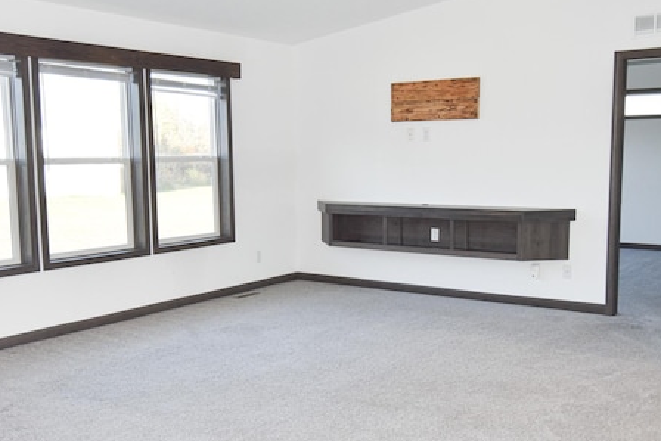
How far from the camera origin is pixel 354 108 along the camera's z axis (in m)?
6.90

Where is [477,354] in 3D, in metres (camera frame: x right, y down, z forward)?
(0.96, 0.88, 4.61)

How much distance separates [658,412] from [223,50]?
4650 mm

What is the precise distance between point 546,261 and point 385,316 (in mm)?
1459

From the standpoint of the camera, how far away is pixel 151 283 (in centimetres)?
589

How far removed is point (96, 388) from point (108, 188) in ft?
6.72

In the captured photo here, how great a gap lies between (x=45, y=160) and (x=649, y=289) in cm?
538

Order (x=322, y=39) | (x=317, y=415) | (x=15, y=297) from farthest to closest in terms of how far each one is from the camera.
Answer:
1. (x=322, y=39)
2. (x=15, y=297)
3. (x=317, y=415)

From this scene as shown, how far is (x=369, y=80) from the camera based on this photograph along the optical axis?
22.2 feet

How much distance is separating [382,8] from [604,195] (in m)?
2.47

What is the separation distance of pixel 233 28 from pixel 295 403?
3.78 meters

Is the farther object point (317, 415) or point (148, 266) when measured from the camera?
point (148, 266)

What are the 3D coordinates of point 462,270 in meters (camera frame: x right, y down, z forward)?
(1.20, 0.46, 6.40)

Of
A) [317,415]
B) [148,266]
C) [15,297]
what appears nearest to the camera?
[317,415]

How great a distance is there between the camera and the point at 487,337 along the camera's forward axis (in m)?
5.05

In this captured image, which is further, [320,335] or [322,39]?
[322,39]

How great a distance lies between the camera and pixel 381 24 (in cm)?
665

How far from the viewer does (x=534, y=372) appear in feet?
13.9

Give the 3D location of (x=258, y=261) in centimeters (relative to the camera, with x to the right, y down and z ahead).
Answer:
(-71, 41, 699)

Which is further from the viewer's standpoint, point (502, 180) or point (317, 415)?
point (502, 180)

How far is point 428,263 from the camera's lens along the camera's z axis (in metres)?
6.59

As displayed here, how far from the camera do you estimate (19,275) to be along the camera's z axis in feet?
16.2

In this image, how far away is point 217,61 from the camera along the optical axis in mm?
6330
